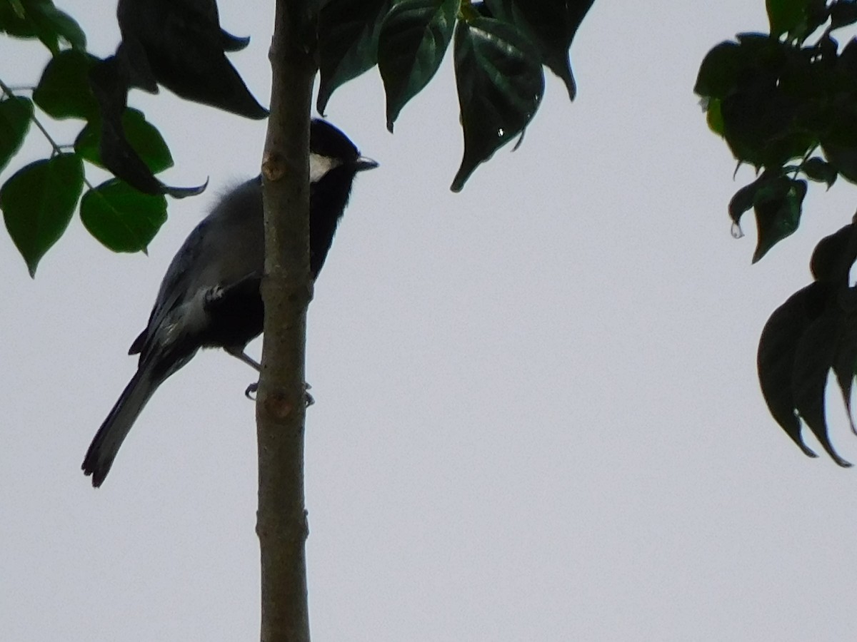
**Depth of the bird from the viewer? I need it in centimetres.**
I'd say 47.8 centimetres.

**Please tell me how long the bird is. I need it in centimetres.**
It's 12.3 centimetres long.

